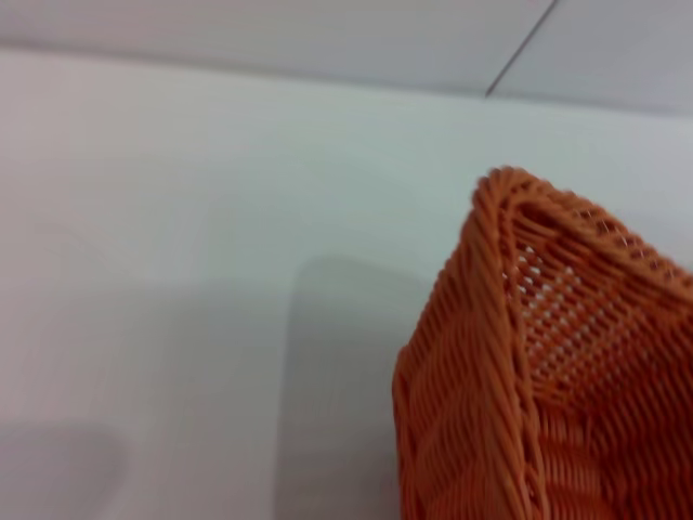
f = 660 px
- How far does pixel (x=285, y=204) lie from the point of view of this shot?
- 37.0 centimeters
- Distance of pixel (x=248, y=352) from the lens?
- 30.6 centimeters
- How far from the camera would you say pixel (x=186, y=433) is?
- 27.2 centimeters
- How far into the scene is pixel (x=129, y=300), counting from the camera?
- 29.7 centimeters
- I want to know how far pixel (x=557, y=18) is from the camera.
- 48.6 centimeters
